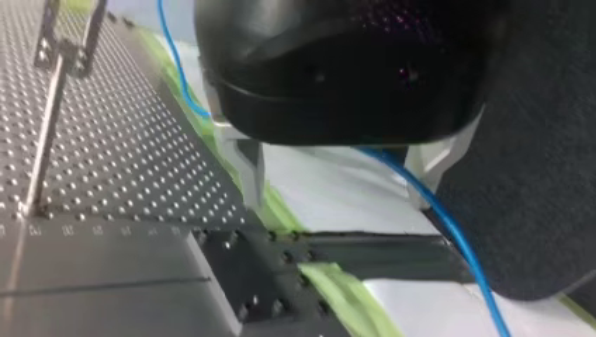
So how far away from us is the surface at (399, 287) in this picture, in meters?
0.420 m
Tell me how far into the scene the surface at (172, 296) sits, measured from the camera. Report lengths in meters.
0.290 m
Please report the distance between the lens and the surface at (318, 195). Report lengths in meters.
0.538 m
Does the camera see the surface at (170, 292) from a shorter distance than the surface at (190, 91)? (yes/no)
yes
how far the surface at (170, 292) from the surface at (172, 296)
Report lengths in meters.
0.004 m
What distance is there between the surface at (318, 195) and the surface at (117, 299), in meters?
0.308 m
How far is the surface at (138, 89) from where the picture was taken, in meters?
0.575 m
